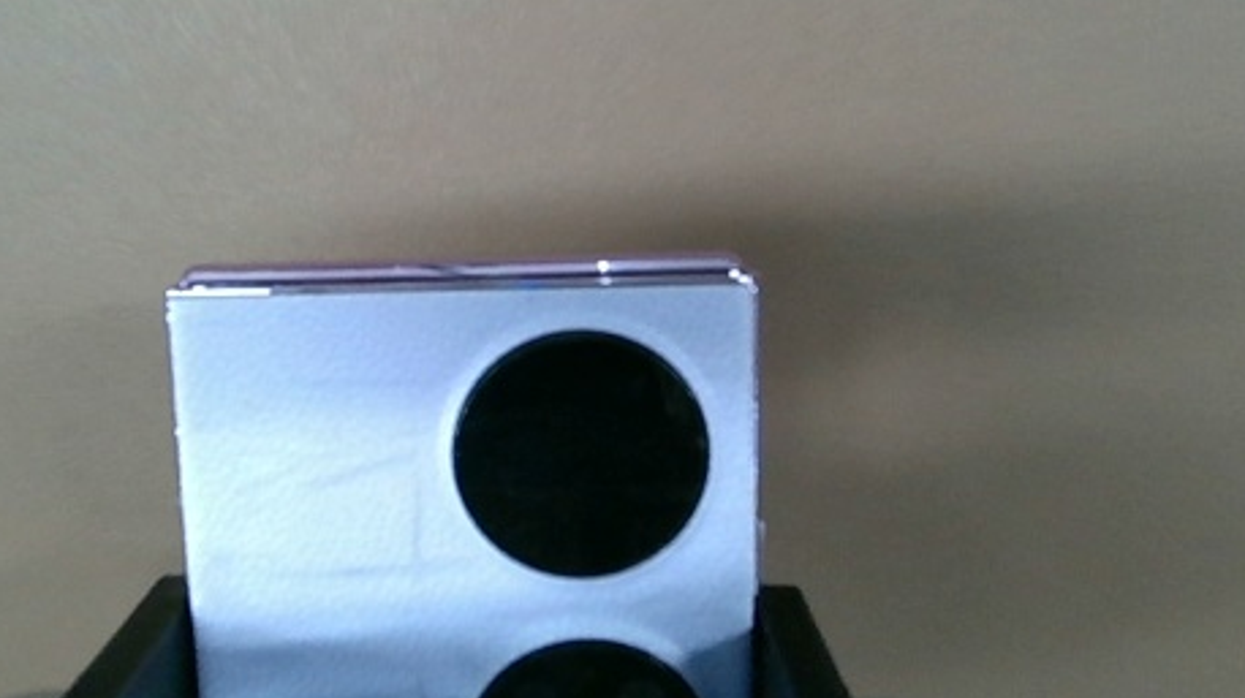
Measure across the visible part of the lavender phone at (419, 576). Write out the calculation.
Physical span ≈ 7.4 cm
Endpoints: (192, 583), (758, 568)
Span in the image = √((758 - 192)² + (583 - 568)²) = 566 px
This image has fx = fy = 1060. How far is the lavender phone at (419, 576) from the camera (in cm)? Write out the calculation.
Distance from the camera = focal length × physical span / span in the image = 1060 × 7.4 / 566 = 13.9 cm
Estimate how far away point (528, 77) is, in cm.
18.5
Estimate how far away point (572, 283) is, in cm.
13.3
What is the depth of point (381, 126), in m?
0.185
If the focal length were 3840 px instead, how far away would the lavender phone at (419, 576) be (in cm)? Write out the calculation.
Distance from the camera = focal length × physical span / span in the image = 3840 × 7.4 / 566 = 50.2 cm
